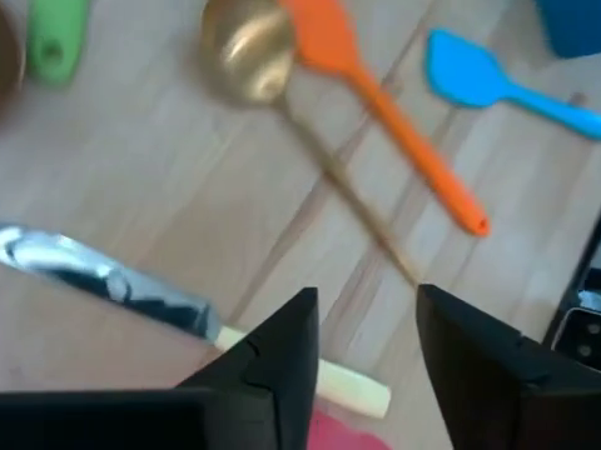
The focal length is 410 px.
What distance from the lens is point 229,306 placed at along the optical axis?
0.658ft

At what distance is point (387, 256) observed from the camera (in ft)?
0.78

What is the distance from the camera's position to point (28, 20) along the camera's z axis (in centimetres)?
16.0

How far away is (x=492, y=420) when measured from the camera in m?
0.07

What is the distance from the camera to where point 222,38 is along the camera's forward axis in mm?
170

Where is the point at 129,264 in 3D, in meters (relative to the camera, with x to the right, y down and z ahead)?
(-0.074, 0.017, 0.181)

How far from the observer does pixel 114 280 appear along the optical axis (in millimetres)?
179

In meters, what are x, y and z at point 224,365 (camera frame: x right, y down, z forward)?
(-0.012, 0.023, 0.066)

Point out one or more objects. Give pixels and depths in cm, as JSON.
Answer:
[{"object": "pale-handled knife", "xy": [88, 278], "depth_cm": 17.4}]

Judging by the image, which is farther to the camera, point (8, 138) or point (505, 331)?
point (8, 138)

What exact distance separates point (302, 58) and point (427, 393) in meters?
0.22

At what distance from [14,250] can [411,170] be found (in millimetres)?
199

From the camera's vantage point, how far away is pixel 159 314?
0.611 feet

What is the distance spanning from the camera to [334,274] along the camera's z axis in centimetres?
22.4

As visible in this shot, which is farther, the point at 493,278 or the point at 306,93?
the point at 493,278

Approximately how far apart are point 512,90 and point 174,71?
219mm

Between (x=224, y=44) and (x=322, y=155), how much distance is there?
0.07 meters

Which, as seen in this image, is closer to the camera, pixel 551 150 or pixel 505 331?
pixel 505 331
